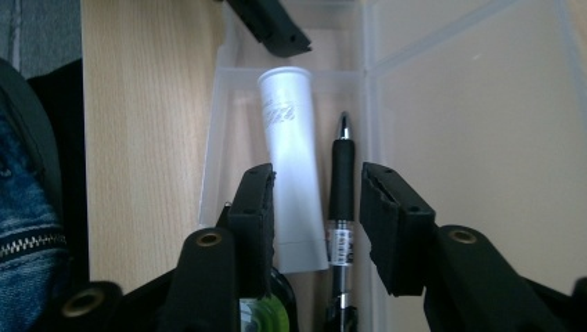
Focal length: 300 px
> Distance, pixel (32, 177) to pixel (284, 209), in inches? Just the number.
6.5
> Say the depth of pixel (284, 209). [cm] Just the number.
12.5
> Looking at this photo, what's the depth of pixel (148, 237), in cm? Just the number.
14.2
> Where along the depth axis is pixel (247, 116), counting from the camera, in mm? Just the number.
159
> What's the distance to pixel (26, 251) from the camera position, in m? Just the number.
0.153
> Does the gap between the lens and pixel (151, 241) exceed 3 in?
yes
